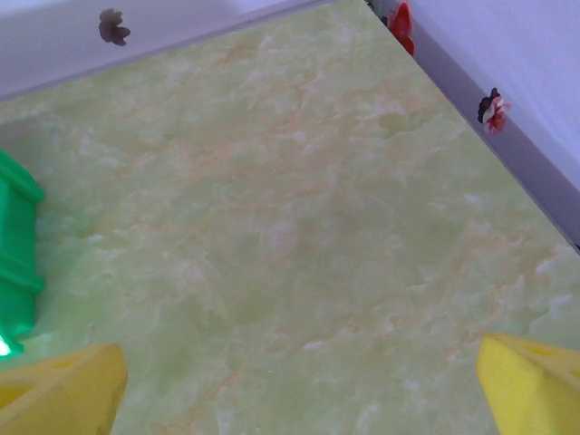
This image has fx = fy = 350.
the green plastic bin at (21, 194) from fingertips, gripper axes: Left by 23.3 centimetres, then down by 3.4 centimetres, then forward by 20.9 centimetres.
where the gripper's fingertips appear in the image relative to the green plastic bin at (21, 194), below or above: Below.
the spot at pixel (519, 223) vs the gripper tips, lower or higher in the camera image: Higher.
